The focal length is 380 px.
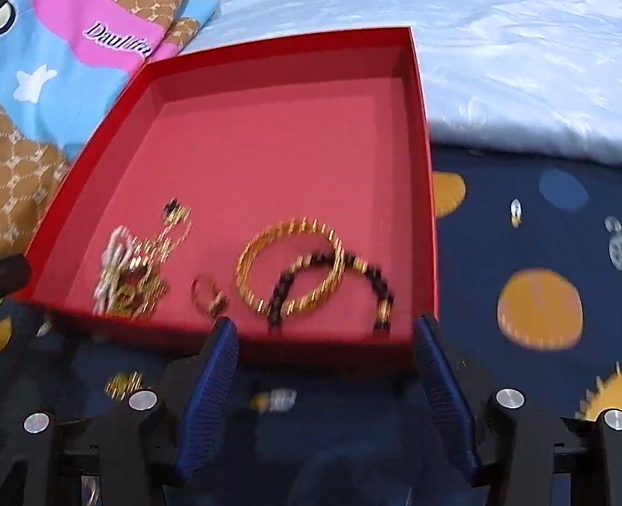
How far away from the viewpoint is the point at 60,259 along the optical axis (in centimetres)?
22.5

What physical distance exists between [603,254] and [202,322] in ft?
0.791

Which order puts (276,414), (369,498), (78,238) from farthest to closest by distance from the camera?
(78,238) → (276,414) → (369,498)

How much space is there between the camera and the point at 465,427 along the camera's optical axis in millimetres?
70

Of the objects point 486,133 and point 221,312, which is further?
point 486,133

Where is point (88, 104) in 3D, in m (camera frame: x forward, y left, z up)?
(0.339, 0.242, 0.155)

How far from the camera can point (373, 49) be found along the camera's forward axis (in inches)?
10.58

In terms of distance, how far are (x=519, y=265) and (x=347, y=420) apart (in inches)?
4.98

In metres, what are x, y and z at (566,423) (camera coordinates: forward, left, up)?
(0.067, -0.058, -0.040)

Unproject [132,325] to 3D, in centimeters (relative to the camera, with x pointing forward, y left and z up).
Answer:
(15.9, 8.1, -3.4)

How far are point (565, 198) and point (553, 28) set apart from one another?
381mm

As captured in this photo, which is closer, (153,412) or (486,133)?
(153,412)

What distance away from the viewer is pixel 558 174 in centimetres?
23.8

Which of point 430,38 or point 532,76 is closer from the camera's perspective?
point 532,76

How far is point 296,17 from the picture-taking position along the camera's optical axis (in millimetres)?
513

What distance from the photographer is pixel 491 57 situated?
1.060 ft

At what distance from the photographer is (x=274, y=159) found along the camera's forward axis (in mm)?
260

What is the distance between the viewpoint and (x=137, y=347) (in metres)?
0.195

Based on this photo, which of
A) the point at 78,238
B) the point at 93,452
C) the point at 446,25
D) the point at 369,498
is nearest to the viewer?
the point at 93,452

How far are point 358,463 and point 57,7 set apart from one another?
0.594 m

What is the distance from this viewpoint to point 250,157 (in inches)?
10.49

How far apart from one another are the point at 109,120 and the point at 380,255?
0.236 m

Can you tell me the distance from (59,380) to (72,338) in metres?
0.030
